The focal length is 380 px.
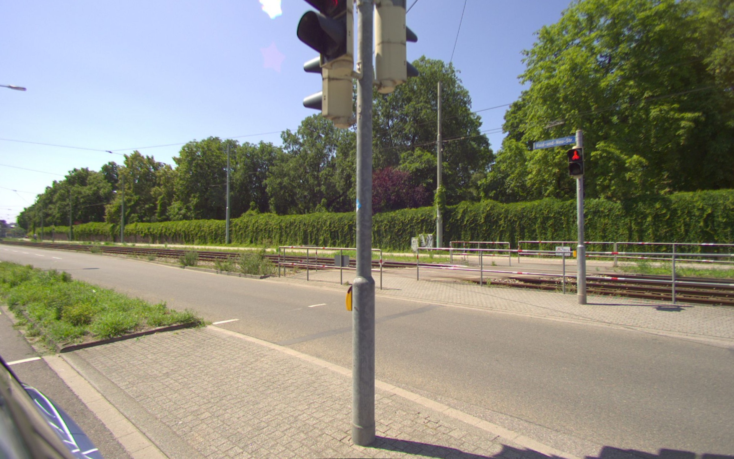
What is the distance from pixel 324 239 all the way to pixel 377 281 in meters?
19.7

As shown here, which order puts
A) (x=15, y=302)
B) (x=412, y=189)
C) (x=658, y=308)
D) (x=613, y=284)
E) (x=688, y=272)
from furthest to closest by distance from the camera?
(x=412, y=189) > (x=688, y=272) > (x=613, y=284) > (x=15, y=302) > (x=658, y=308)

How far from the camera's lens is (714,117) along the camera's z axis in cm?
1867

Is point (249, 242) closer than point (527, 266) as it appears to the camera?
No

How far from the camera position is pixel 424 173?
2841 centimetres

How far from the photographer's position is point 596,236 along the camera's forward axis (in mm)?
18444

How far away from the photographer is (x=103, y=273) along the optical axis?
15198 mm

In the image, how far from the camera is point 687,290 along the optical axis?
30.9 ft

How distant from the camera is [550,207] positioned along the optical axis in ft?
65.3

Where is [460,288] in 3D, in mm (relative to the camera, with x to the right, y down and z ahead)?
(2549, 1521, 9819)

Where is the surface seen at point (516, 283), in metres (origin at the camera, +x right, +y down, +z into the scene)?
(4.30, 1.48, 10.58)

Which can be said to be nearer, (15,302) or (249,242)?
(15,302)

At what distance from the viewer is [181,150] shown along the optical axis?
173ft

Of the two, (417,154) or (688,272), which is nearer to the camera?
(688,272)

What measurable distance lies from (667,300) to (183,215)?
51.9 meters

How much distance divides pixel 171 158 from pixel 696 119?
67.1 metres

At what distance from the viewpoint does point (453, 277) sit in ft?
39.8

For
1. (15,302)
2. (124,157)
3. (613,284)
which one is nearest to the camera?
(15,302)

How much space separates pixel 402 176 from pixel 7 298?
74.4 ft

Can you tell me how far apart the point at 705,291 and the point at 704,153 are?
15.7m

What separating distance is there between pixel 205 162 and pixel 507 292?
51.8 meters

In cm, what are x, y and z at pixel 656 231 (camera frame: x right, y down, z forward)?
(1316, 13, 1702)

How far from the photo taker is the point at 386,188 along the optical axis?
28041 millimetres
